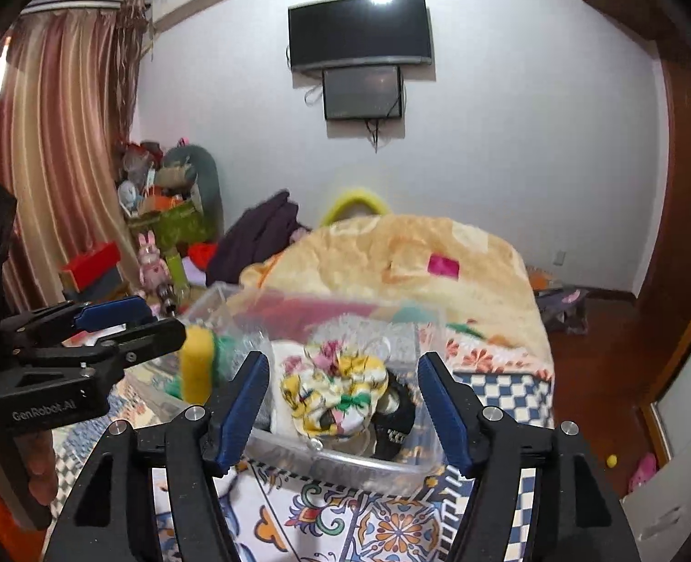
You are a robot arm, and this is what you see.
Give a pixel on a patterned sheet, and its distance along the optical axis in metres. (385,528), 0.15 m
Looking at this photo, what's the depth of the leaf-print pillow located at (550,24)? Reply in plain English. I can't see the leaf-print pillow here.
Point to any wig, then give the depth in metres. I can't spot any wig.
